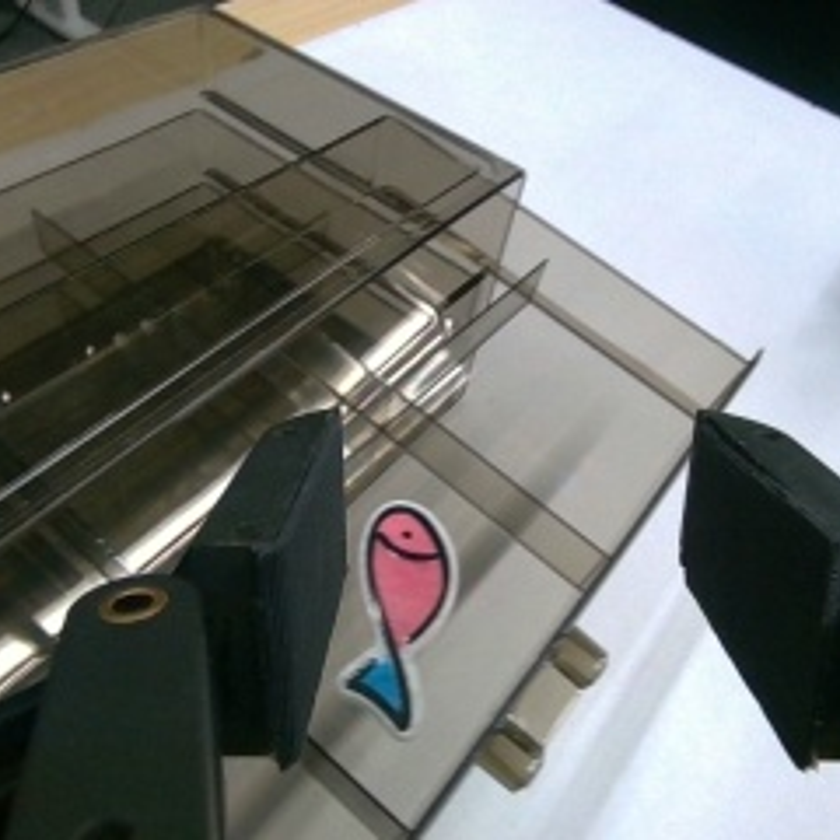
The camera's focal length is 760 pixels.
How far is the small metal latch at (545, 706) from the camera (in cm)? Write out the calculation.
Physical span ~ 3.3 cm
Endpoints: (495, 779), (591, 641)
Apparent span = sqrt((591 - 495)**2 + (779 - 641)**2) = 168 px
Depth = focal length * physical span / apparent span = 760 * 3.3 / 168 = 14.9 cm
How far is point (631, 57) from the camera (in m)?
0.52
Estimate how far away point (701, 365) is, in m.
0.21
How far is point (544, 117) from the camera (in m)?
0.45
